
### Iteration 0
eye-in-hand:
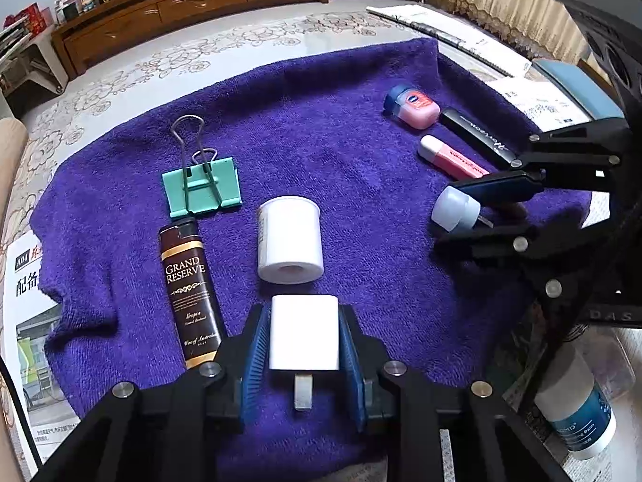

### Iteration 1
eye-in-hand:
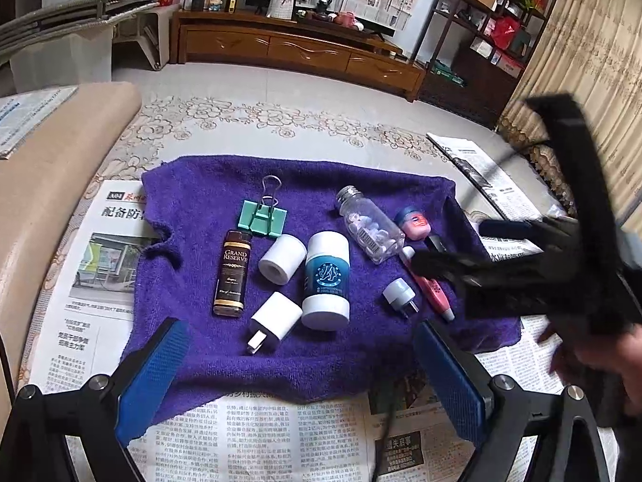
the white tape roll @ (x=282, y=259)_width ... 1 inch
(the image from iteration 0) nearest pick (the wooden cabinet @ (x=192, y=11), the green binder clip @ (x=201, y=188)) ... the green binder clip
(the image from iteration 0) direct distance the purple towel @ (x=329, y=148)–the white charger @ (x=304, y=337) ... 5 inches
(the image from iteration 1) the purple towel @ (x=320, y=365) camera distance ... 7 inches
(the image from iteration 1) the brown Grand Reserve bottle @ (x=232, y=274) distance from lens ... 9 inches
